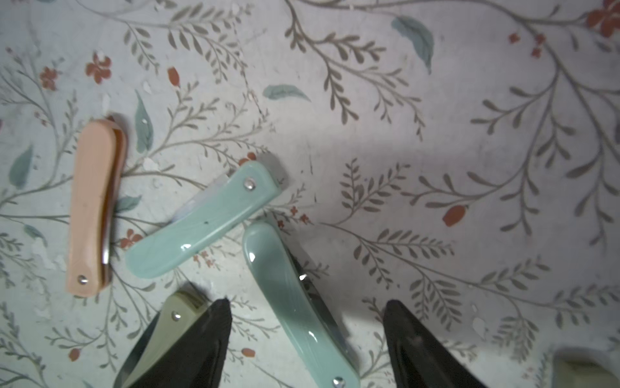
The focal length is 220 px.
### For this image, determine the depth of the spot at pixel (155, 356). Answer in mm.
126 mm.

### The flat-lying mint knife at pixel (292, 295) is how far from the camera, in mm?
109 mm.

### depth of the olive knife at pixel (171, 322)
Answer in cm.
12.3 cm.

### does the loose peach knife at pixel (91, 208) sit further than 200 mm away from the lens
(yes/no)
No.

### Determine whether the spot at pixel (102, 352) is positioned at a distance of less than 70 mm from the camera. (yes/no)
No.

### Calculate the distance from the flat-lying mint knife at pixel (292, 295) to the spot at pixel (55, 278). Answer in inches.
6.5 in.

